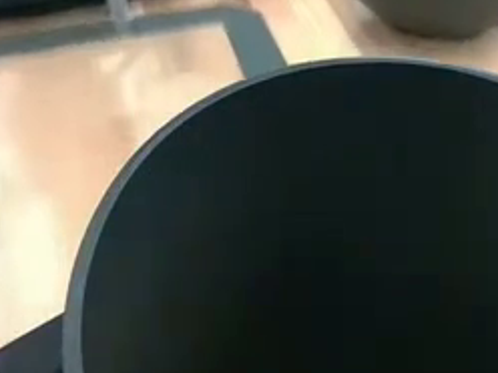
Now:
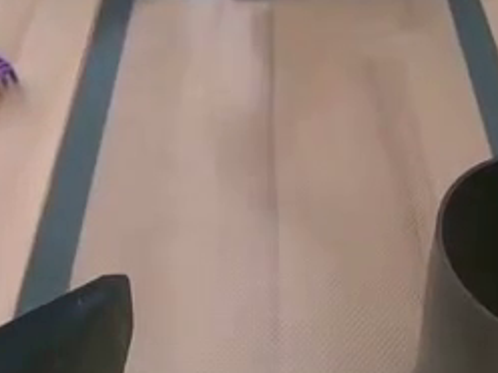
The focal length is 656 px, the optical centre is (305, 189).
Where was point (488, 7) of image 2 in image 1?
[279, 32]
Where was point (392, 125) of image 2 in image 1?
hidden
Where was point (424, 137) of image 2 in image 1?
hidden
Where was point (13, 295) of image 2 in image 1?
out of view
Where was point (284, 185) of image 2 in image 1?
out of view
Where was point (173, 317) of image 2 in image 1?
out of view
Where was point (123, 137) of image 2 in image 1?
out of view
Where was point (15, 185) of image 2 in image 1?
out of view
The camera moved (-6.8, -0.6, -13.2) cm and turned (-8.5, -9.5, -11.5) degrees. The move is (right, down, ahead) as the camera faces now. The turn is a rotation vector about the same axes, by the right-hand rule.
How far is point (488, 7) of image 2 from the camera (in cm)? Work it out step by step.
Same point in image 1: (279, 32)
Lens distortion: small
Without the rotation = (279, 32) rotated by (8.5, 9.5, 11.5) degrees = (433, -68)
Shift in y = -68 - 7 = -75 px
Pixels from centre = -68 - 189 = -257 px
Depth = (focal length · move down - pixels from centre · move ahead) / shift = (656 · (-0.6) - (-257) · (-13.2)) / (-75) = (-393.6 - 3392.4) / (-75) = -3786 / (-75) = 50.5 cm
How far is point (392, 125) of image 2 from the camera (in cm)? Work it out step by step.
Same point in image 1: hidden, so can't triangulate
Depth ≈ 42.2 cm
